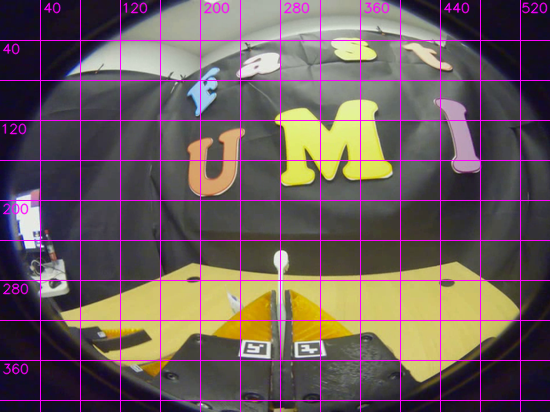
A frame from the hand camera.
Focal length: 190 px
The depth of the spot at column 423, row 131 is 38.7 cm.
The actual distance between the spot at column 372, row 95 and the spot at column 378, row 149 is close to 25.0 cm.
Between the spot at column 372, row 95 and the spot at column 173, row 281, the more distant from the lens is the spot at column 173, row 281.
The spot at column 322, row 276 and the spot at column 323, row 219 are 22.1 cm apart.
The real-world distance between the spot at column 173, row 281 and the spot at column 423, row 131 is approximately 104.4 cm.
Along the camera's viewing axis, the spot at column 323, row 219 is 54.5 cm out.
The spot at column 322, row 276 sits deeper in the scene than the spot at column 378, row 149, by 8.0 cm.
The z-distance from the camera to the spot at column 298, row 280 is 55.2 cm.
